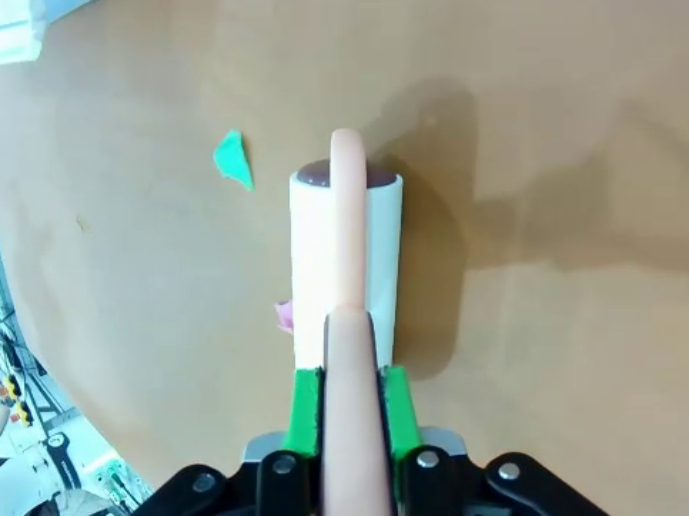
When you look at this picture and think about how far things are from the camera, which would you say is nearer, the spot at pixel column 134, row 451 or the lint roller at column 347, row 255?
Should be the lint roller at column 347, row 255.

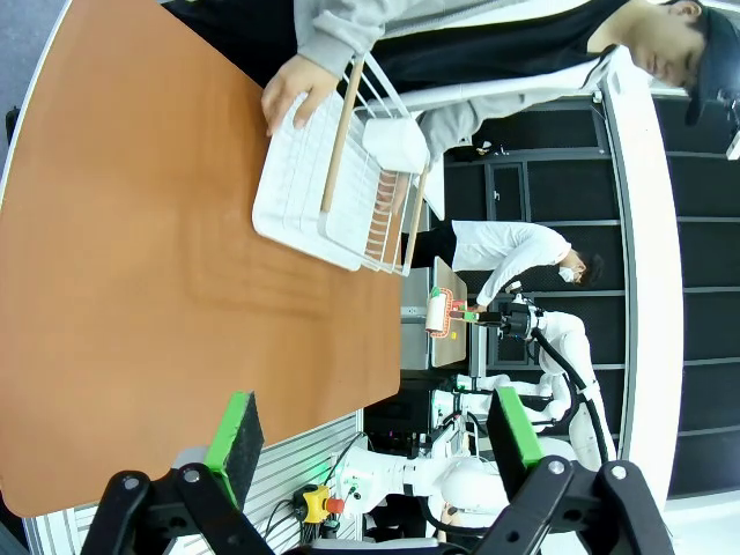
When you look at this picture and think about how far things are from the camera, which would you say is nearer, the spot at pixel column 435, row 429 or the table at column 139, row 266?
Should be the table at column 139, row 266.

